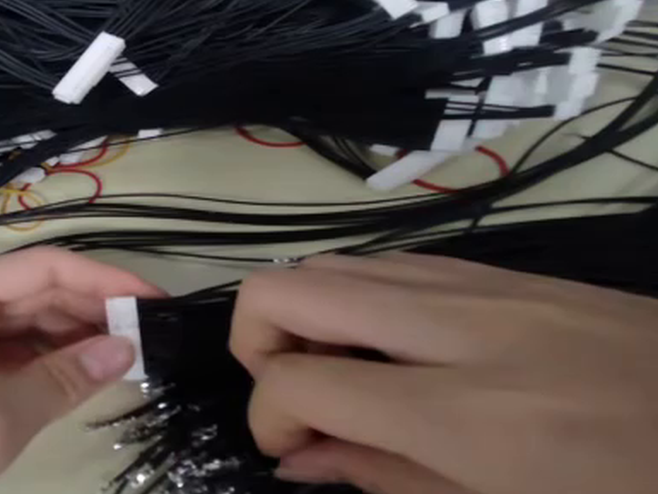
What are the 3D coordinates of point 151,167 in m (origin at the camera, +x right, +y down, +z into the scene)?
(-0.070, -0.044, 0.234)

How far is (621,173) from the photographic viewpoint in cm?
26.4

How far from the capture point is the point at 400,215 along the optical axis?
0.770ft

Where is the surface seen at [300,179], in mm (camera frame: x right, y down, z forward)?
(-10, -35, 240)

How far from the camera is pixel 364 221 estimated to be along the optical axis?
0.230 meters

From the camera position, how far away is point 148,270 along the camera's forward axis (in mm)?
196

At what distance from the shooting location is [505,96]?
24.4cm

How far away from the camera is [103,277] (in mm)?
147

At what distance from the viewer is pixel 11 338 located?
6.16 inches

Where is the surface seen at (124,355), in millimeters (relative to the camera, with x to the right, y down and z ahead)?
(-51, 40, 147)

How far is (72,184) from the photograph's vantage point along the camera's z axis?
0.218 metres

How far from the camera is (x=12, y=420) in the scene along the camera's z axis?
110mm
